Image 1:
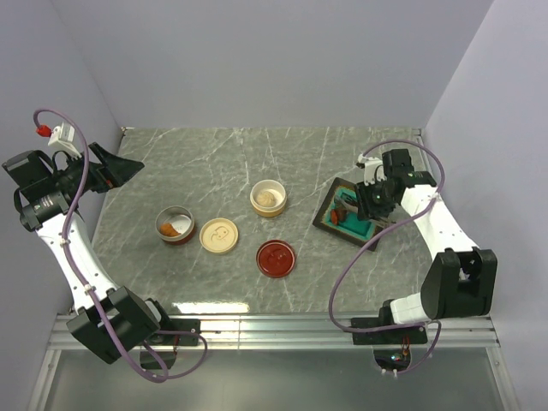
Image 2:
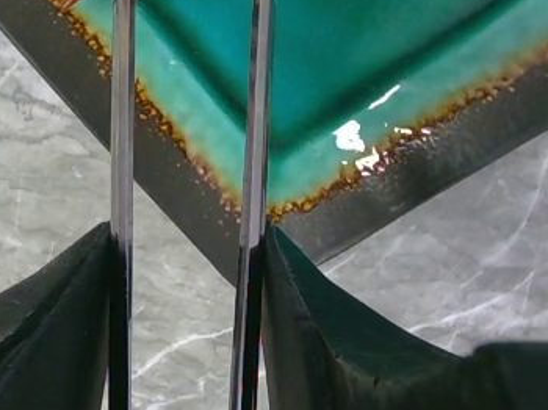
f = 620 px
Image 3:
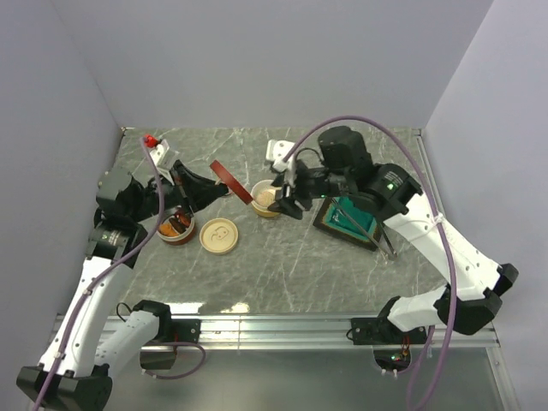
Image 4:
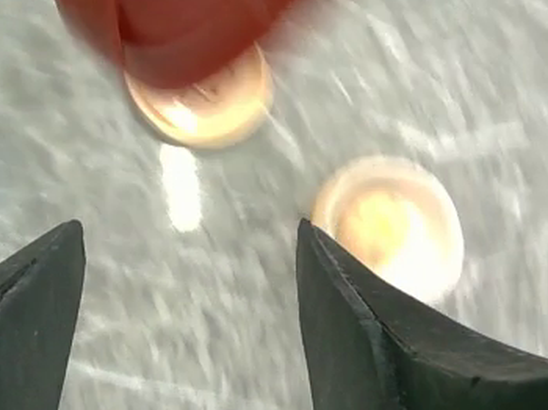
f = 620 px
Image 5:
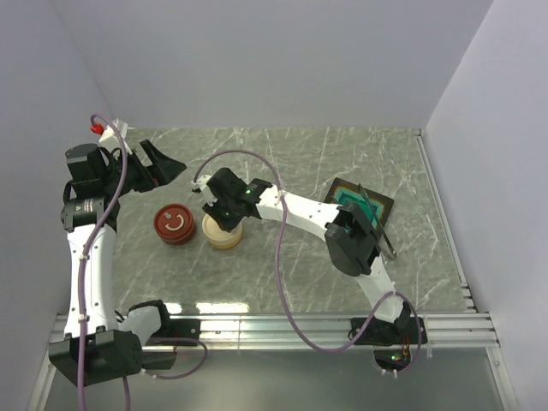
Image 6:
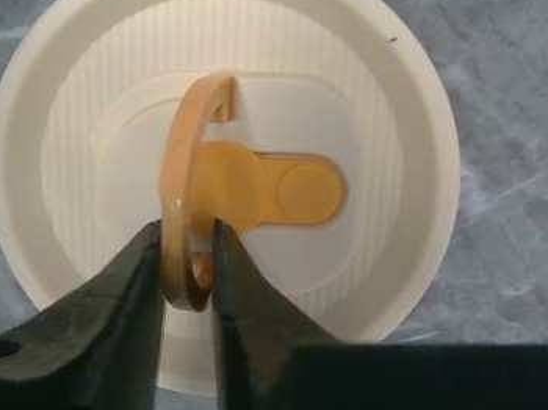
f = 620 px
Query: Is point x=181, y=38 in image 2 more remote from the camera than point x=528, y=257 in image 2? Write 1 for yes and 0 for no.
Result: 0
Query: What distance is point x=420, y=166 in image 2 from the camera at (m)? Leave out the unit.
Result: 0.234
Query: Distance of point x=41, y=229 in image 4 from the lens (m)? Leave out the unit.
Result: 0.466
